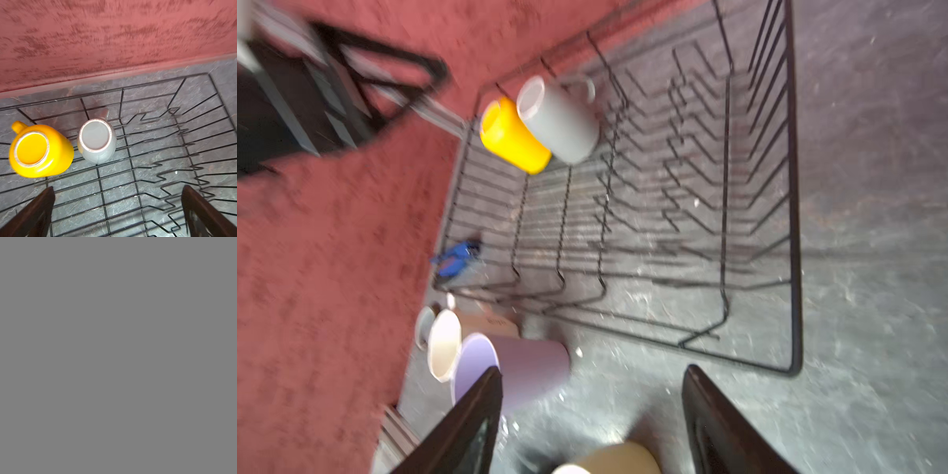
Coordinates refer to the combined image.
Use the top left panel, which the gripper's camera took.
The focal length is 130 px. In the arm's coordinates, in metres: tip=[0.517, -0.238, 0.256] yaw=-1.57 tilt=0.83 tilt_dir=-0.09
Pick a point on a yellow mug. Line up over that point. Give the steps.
Yellow mug: at (40, 150)
Spot straight below the gripper: (107, 178)
Offset right in the picture ≈ -0.107 m
Offset up in the picture ≈ 0.043 m
Picture right, in the arm's axes = (cos(yaw), sin(yaw)) = (cos(-1.57), sin(-1.57)) = (0.001, -1.000)
Picture up, in the arm's axes = (-sin(yaw), cos(yaw)) = (1.000, 0.001)
Move = offset right × picture right + offset up × picture up = -0.107 × (0.001, -1.000) + 0.043 × (1.000, 0.001) = (0.043, 0.107) m
Goal = tip + move = (0.517, -0.238) + (0.043, 0.107) = (0.560, -0.131) m
Distance to move = √(0.043² + 0.107²) = 0.115 m
Already lined up (within 0.02 m)? 0.115 ≥ 0.02, so no
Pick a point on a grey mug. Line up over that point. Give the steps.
Grey mug: at (97, 141)
Spot straight below the gripper: (107, 178)
Offset right in the picture ≈ -0.020 m
Offset up in the picture ≈ 0.056 m
Picture right, in the arm's axes = (cos(yaw), sin(yaw)) = (cos(-1.57), sin(-1.57)) = (0.001, -1.000)
Picture up, in the arm's axes = (-sin(yaw), cos(yaw)) = (1.000, 0.001)
Move = offset right × picture right + offset up × picture up = -0.020 × (0.001, -1.000) + 0.056 × (1.000, 0.001) = (0.056, 0.020) m
Goal = tip + move = (0.517, -0.238) + (0.056, 0.020) = (0.573, -0.218) m
Distance to move = √(0.056² + 0.020²) = 0.059 m
Already lined up (within 0.02 m)? 0.059 ≥ 0.02, so no
